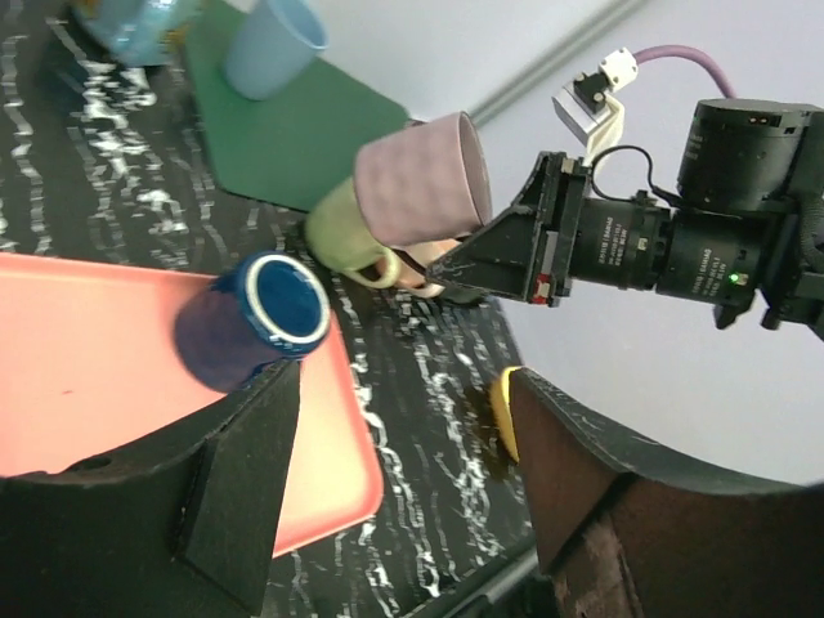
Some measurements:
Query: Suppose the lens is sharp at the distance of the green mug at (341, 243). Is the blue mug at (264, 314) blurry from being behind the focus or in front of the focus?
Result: in front of the focus
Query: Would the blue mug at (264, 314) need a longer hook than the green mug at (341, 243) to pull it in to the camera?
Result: no
